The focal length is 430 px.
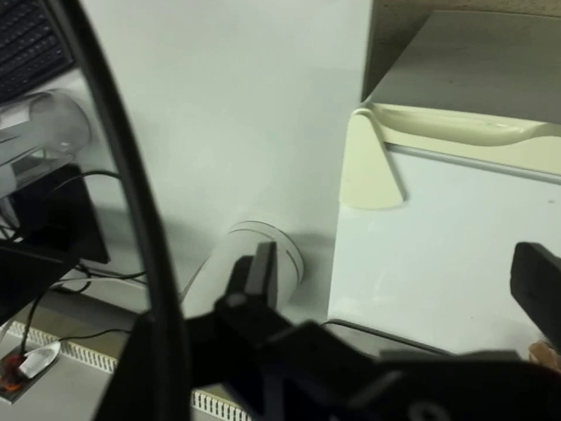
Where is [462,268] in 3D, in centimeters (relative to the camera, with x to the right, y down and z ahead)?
(21.0, 6.7, 47.9)

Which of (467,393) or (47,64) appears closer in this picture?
(467,393)

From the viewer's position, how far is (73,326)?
3.334 ft

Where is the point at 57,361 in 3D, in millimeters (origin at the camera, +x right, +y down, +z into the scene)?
(-490, 333, 989)

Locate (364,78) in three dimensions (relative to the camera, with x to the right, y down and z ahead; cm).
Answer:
(11.2, -17.4, 56.0)

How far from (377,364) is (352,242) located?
1.469ft

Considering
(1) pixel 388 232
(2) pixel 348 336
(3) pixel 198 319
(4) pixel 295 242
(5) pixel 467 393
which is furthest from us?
(4) pixel 295 242

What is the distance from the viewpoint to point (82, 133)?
2.681ft

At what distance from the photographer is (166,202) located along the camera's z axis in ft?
2.714

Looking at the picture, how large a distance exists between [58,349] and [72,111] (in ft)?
1.713

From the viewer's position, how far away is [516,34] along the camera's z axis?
821 millimetres

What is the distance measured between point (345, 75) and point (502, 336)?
38.5 centimetres

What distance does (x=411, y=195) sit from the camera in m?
0.460

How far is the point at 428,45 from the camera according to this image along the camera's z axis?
71.8cm

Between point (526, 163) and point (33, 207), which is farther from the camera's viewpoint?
point (33, 207)

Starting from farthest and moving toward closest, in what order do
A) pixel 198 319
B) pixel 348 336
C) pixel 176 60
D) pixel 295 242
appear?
pixel 295 242, pixel 176 60, pixel 348 336, pixel 198 319

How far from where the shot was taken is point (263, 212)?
74.0 centimetres

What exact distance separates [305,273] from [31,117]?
0.527m

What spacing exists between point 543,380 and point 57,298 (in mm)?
1214

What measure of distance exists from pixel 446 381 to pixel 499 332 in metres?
0.486

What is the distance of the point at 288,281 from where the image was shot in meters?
0.689

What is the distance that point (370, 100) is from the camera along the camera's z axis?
46.6 centimetres

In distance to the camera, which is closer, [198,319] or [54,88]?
[198,319]
